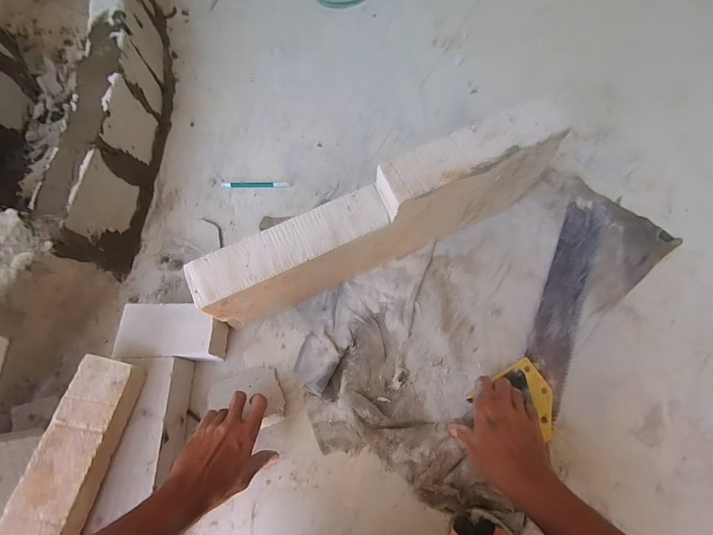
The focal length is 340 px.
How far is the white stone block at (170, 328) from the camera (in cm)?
57.2
